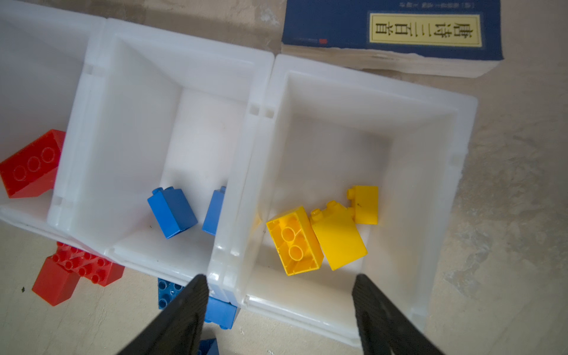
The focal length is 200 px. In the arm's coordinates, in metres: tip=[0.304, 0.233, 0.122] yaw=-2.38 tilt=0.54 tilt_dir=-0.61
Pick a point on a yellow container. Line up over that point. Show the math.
Yellow container: at (369, 84)
Spot straight below the gripper: (289, 242)
Gap right in the image ≈ 0.052 m
Gap up in the image ≈ 0.102 m
Image right, in the arm's axes = (cos(yaw), sin(yaw)) = (cos(-2.38), sin(-2.38)) = (-0.724, -0.690)
Image up, in the arm's axes = (-sin(yaw), cos(yaw)) = (0.690, -0.724)
Move = gap right * image right + gap up * image up = 0.052 * (-0.724, -0.690) + 0.102 * (0.690, -0.724) = (0.033, -0.110) m
New position = tip + move = (0.304, 0.233) + (0.033, -0.110) = (0.337, 0.123) m
Length of the move = sqrt(0.033^2 + (-0.110)^2) = 0.115 m
Lined up to begin with (within 0.02 m)? 0.115 >= 0.02, so no
